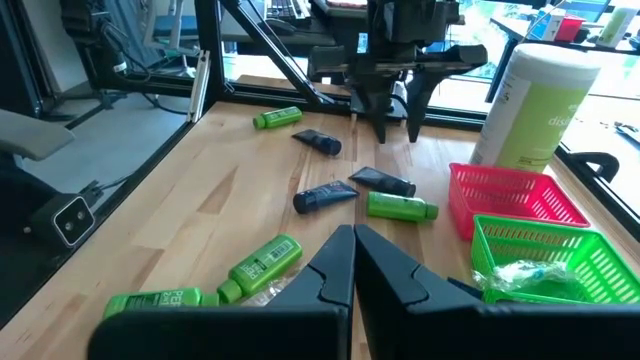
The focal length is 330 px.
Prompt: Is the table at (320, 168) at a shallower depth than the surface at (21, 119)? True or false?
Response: true

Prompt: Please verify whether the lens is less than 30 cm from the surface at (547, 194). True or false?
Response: false

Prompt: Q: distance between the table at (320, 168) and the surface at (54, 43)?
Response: ~271.2 cm

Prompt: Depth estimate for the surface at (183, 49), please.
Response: ~219.9 cm

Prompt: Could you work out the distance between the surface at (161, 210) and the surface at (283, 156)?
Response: ~21.1 cm

